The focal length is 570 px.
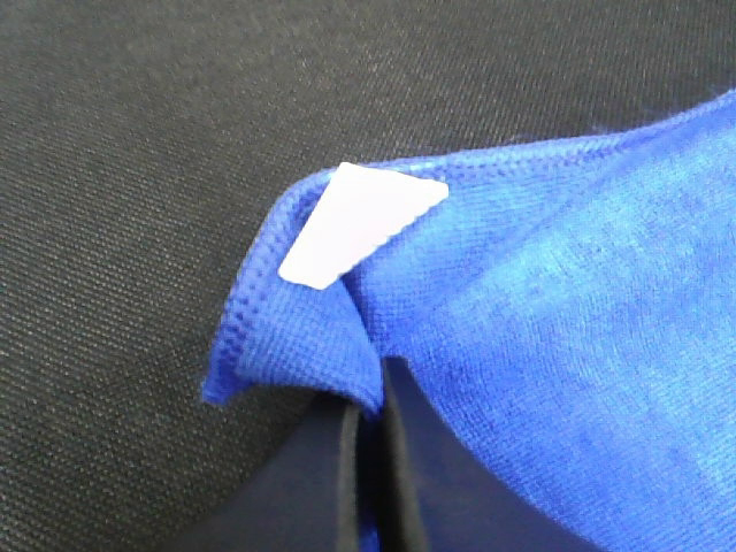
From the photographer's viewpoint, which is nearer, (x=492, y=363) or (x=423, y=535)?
(x=423, y=535)

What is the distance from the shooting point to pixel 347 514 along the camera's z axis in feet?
0.22

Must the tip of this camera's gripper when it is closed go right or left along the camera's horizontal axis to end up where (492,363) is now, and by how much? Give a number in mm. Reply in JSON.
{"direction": "right", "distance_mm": 33}

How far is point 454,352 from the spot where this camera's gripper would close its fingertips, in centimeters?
3.6

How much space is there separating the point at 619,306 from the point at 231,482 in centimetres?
11.1

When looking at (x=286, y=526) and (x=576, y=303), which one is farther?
(x=576, y=303)

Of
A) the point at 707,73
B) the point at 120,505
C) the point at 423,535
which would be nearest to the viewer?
the point at 423,535

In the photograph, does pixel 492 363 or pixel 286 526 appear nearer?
pixel 286 526

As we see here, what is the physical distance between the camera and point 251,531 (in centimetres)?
6.1

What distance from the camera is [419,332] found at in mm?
150

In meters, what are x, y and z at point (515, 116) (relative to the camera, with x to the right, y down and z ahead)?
(0.051, -0.046, 0.195)

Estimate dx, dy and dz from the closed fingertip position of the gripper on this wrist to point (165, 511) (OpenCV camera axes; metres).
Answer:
(-0.049, 0.033, 0.021)

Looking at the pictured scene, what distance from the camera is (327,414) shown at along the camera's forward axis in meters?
0.09

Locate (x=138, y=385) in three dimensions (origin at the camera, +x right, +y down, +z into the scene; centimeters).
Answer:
(-6.2, 3.7, 15.5)

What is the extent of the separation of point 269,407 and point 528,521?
0.321ft

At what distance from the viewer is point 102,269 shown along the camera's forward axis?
173 millimetres

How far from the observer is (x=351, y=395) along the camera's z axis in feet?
0.32

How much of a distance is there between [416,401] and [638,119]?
0.14 meters

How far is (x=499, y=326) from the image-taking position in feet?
0.49

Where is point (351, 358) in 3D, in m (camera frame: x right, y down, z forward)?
(-0.003, 0.021, 0.110)

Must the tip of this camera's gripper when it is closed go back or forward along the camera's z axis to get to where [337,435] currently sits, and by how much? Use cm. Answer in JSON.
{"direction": "back", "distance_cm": 3.5}

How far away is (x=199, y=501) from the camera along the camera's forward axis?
0.14 m

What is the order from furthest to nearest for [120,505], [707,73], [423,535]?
[707,73] → [120,505] → [423,535]

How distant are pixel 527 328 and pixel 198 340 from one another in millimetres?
91

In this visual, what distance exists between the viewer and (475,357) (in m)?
0.15

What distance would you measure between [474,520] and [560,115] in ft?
0.53
